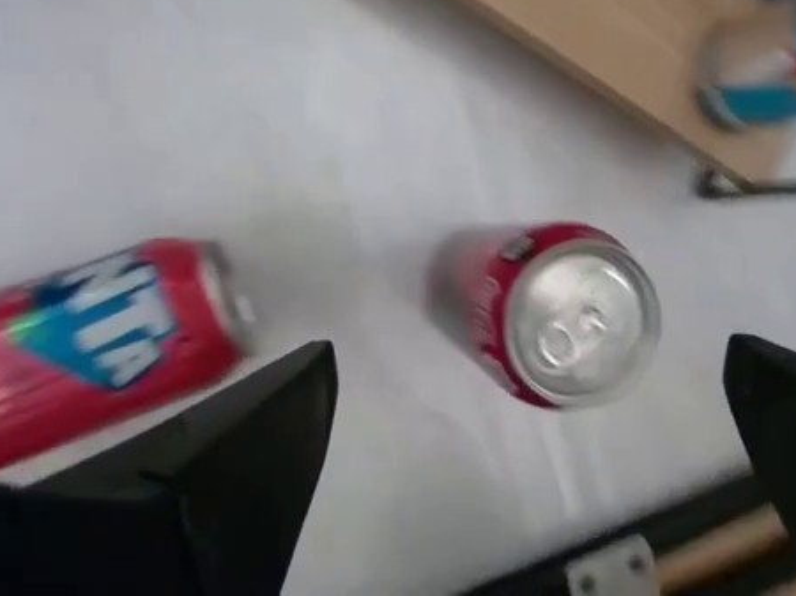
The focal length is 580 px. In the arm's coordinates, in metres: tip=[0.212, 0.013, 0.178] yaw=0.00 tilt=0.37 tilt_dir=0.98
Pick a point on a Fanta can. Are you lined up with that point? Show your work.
Fanta can: at (78, 358)
Spot straight below the gripper: (415, 294)
Offset right in the picture ≈ -0.127 m
Offset up in the picture ≈ -0.015 m
Picture right, in the arm's axes = (cos(yaw), sin(yaw)) = (cos(0.00), sin(0.00)) = (1.000, 0.000)
Picture up, in the arm's axes = (-sin(yaw), cos(yaw)) = (0.000, 1.000)
Move = offset right · picture right + offset up · picture up = -0.127 · (1.000, 0.000) + (-0.015) · (0.000, 1.000) = (-0.127, -0.015) m
Goal = tip + move = (0.212, 0.013) + (-0.127, -0.015) = (0.085, -0.002) m
Length of the move = √((-0.127)² + (-0.015)²) = 0.128 m
Lined up (within 0.02 m)? 0.128 ≥ 0.02, so no
